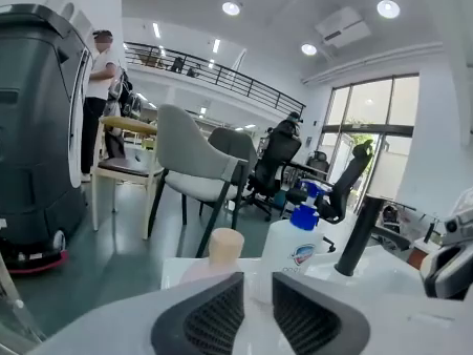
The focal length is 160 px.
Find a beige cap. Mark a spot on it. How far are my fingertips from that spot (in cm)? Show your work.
Where the fingertips would meet: pixel (269, 267), depth: about 11.0 cm
Beige cap: pixel (227, 243), depth: about 13.4 cm
Ahead = object depth - fingertip depth = 13.4 - 11.0 = 2.4 cm
Right of the fingertips: about -3.6 cm
Down from the fingertips: about -1.1 cm
Straight-line distance = sqrt(ahead^2 + right^2 + down^2) = sqrt(2.4^2 + (-3.6)^2 + (-1.1)^2) = 4.5 cm
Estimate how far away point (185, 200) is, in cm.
115.4
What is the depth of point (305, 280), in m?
0.086
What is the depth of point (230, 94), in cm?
528.4
